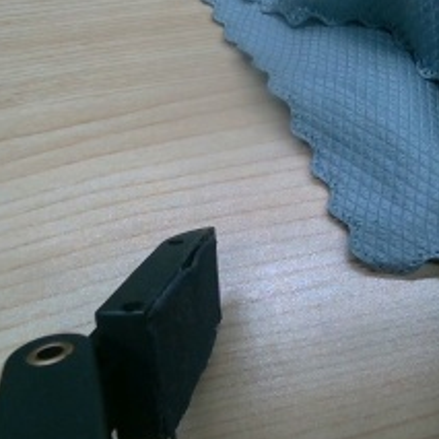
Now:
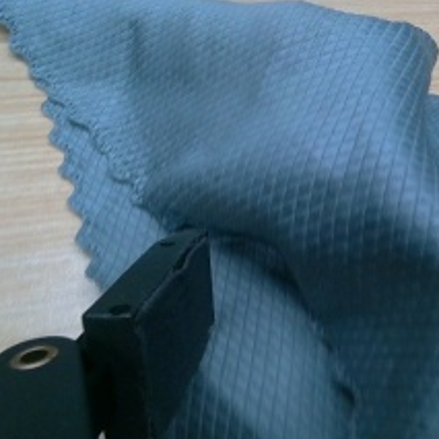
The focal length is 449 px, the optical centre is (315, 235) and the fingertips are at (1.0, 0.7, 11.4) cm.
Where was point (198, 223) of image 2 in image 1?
[323, 14]
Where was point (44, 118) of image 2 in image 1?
out of view
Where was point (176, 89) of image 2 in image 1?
out of view
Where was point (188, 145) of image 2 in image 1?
out of view
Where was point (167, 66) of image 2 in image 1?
out of view
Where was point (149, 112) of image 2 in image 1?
out of view
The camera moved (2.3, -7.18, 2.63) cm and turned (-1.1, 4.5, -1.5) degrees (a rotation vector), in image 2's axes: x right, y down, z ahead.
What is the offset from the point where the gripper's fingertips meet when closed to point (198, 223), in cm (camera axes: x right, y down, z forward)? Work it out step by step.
Same point in image 1: (323, 14)
Lens distortion: small
With the camera's turn undone = (323, 14) rotated by (1.1, -4.5, 1.5) degrees = (294, 3)
Disparity in y = 3 - 223 = -220 px
Pixels from centre = 3 - 235 = -232 px
Depth = (focal length * move down - pixels from centre * move ahead) / disparity = (449 * (-7.18) - (-232) * 2.63) / (-220) = (-3223.82 - (-610.16)) / (-220) = -2613.66 / (-220) = 11.9 cm
Right of the camera = (x - centre x) * depth / focal length = (198 - 315) * 11.9 / 449 = -3.1 cm
Down from the camera = (y - centre y) * depth / focal length = (223 - 235) * 11.9 / 449 = -0.3 cm
From the fingertips = (right, down, depth) - fingertips = (-3.1, -0.3, 11.9) - (1.0, 0.7, 11.4) = (-4.1, -1.0, 0.5) cm
Is that point where the fingertips would close? maybe
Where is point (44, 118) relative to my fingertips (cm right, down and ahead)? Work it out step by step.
Same point in image 1: out of view, so can't triangulate
Estimated depth: about 14.5 cm
Right of the camera = (x - centre x) * depth / focal length = (44 - 315) * 14.5 / 449 = -8.8 cm
Down from the camera = (y - centre y) * depth / focal length = (118 - 235) * 14.5 / 449 = -3.8 cm
From the fingertips = (right, down, depth) - fingertips = (-8.8, -3.8, 14.5) - (1.0, 0.7, 11.4) = (-9.8, -4.5, 3.1) cm
Is that point where the fingertips would close? no
